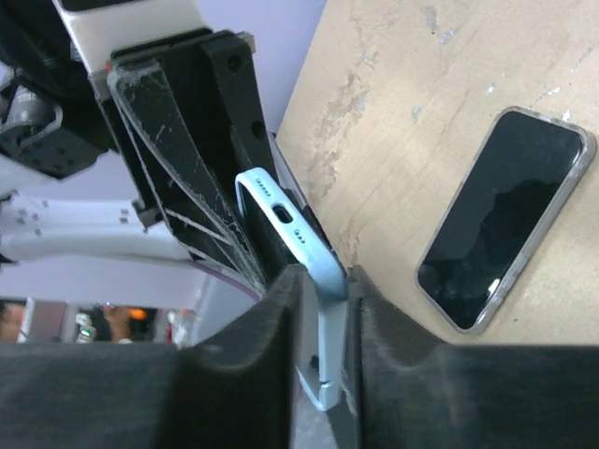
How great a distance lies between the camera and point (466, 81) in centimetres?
32.3

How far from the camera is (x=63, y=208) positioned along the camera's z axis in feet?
1.494

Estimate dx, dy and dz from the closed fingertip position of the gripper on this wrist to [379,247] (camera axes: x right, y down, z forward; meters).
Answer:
(0.069, 0.005, 0.245)

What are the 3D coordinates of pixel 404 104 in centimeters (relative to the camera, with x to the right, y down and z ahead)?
(10.4, -11.8, 39.3)

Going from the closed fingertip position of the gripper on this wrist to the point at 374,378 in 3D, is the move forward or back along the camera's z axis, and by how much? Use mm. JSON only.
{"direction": "back", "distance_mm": 71}

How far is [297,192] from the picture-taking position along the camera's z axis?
58.9cm

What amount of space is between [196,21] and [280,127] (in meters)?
0.563

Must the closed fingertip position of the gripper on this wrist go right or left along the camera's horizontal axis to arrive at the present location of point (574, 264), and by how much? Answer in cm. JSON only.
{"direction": "right", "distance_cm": 14.8}

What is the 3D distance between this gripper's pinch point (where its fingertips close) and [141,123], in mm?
102

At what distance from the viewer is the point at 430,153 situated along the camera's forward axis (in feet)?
1.137

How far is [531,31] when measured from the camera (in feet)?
0.894

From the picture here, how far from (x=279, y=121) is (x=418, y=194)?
0.445 m

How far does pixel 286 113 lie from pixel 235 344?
647 millimetres

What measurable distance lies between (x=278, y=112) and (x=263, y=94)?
41 millimetres

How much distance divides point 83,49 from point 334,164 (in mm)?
353

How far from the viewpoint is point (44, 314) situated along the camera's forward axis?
1180mm

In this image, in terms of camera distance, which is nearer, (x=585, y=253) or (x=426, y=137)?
(x=585, y=253)

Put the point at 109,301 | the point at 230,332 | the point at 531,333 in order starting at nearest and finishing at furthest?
the point at 230,332 → the point at 531,333 → the point at 109,301

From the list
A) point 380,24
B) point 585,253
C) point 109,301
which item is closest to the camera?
point 585,253

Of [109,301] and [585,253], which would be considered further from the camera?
[109,301]

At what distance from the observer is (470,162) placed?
30.4cm

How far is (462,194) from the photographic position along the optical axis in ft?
0.960

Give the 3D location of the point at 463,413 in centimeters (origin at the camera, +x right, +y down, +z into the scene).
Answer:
(1.6, 1.8, 3.7)

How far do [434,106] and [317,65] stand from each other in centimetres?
29.9

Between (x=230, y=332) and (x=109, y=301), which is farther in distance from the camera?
(x=109, y=301)

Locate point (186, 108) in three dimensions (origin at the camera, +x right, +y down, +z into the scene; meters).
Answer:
(-0.053, -0.055, 0.197)

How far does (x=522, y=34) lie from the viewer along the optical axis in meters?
0.279
